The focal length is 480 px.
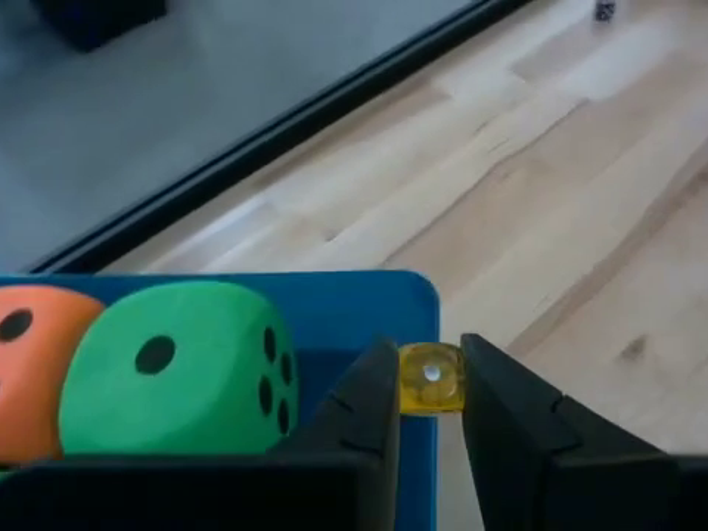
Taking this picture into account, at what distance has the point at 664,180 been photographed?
30.4 cm

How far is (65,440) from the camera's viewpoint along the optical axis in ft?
0.62

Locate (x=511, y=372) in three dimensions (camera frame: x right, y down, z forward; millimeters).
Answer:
(28, 19, 83)

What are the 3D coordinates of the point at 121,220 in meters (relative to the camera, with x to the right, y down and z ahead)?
(-0.161, -0.031, 0.343)

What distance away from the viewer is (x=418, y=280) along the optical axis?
0.21 meters

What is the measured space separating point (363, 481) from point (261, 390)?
0.17 meters

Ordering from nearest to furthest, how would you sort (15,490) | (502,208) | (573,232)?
(15,490) → (573,232) → (502,208)

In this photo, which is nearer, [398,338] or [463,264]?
[398,338]

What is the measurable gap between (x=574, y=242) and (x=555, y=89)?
0.503 feet

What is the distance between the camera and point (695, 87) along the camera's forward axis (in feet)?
1.14

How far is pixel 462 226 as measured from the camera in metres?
0.31

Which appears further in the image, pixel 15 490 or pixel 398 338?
pixel 398 338

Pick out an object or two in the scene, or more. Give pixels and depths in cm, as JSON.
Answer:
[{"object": "tiny yellow die", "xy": [428, 378], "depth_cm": 9.7}]

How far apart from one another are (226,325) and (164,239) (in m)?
0.17

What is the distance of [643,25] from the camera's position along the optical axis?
40.0 centimetres

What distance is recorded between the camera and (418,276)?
0.21 m

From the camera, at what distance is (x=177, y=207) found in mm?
357
